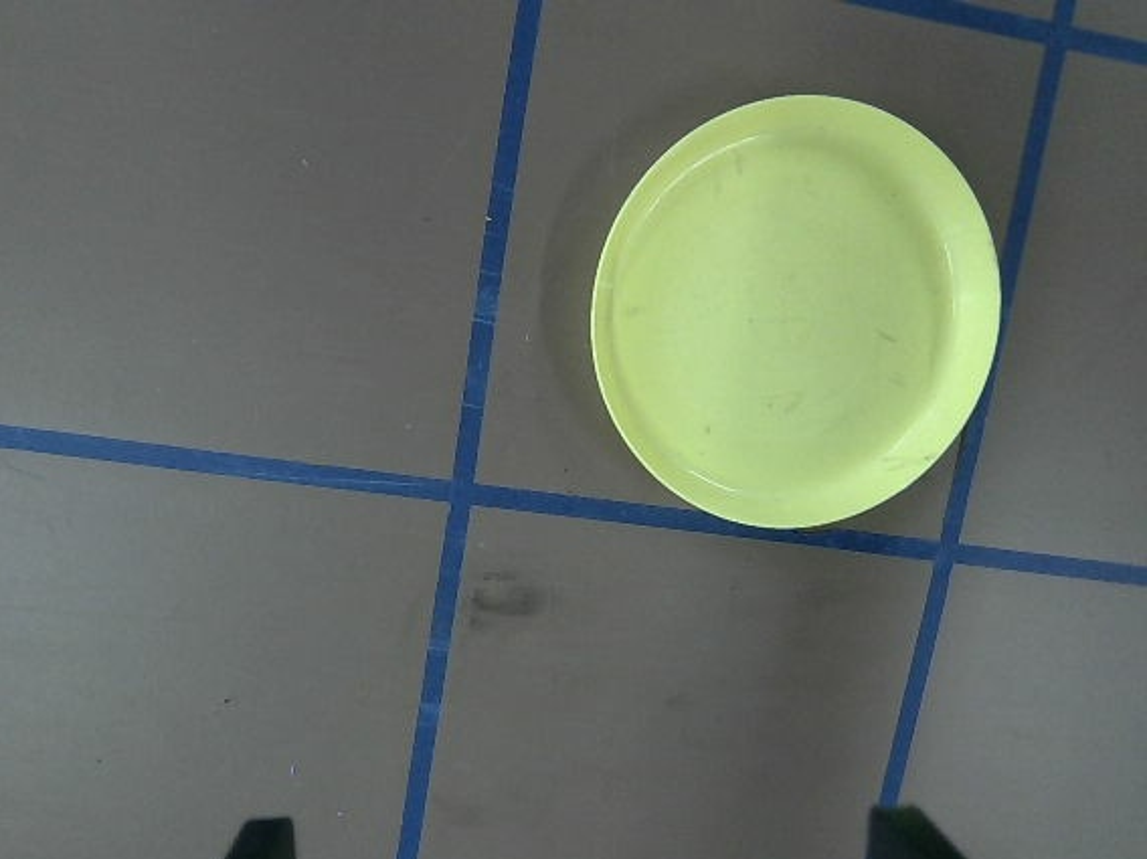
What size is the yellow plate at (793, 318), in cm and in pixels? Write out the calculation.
Actual size ≈ 18.4 cm
Edges: (698, 506), (893, 117)
Size in the image = √((893 - 698)² + (506 - 117)²) = 435 px
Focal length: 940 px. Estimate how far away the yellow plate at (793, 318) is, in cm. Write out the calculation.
Distance = focal length × actual size / size in the image = 940 × 18.4 / 435 = 39.8 cm
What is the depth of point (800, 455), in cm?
43.0
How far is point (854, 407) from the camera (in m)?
0.43
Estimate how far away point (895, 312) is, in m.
0.42
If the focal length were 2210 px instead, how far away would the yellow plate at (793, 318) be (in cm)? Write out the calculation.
Distance = focal length × actual size / size in the image = 2210 × 18.4 / 435 = 93.5 cm
